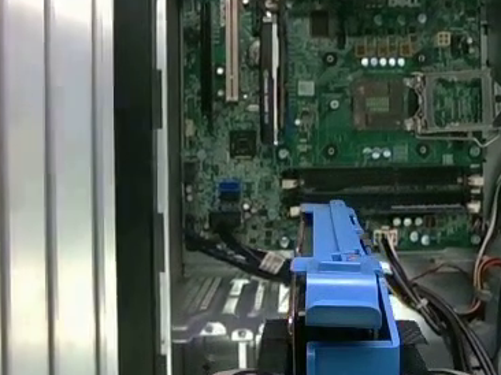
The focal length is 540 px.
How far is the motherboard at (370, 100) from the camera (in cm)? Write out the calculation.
True span ≈ 24.7 cm
Edges: (184, 100), (492, 100)
Span in the image = 492 - 184 = 308 px
Distance = focal length · true span / span in the image = 540 · 24.7 / 308 = 43.3 cm
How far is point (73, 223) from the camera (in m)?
0.458
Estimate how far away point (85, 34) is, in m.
0.460
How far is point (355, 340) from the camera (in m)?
0.129
